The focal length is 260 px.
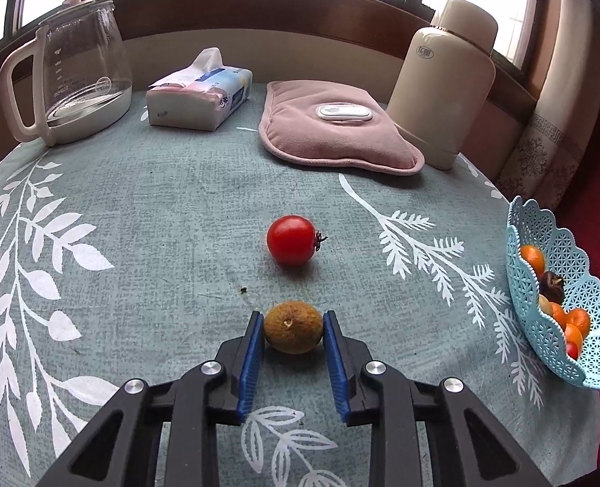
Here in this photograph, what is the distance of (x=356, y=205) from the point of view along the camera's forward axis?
0.654 feet

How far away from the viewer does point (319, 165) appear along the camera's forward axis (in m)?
0.221

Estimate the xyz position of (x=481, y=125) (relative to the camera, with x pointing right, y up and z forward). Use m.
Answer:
(0.534, 0.354, 0.569)

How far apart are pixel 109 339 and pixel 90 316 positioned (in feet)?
0.067

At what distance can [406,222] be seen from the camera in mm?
201

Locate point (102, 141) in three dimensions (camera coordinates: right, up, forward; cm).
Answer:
(-22.4, 12.0, 21.6)

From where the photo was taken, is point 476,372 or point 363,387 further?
point 476,372

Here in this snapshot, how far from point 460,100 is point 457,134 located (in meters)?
0.050

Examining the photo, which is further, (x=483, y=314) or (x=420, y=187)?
(x=420, y=187)

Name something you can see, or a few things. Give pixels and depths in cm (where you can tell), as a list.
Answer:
- red tomato (291, 240): 14.4 cm
- glass kettle (80, 63)
- light blue lattice basket (591, 353)
- tissue pack (198, 92): 22.0 cm
- small brown fruit (293, 328): 10.5 cm
- cream thermos (447, 84): 23.0 cm

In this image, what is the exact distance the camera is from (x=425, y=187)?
0.245 m

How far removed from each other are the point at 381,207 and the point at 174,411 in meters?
0.196

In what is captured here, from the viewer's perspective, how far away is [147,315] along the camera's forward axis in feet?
0.382

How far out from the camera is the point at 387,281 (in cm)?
16.0

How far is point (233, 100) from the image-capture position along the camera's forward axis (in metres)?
0.266

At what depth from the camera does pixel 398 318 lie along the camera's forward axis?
0.143 m

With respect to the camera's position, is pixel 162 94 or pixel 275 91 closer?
pixel 162 94

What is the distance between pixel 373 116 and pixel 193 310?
0.827 ft
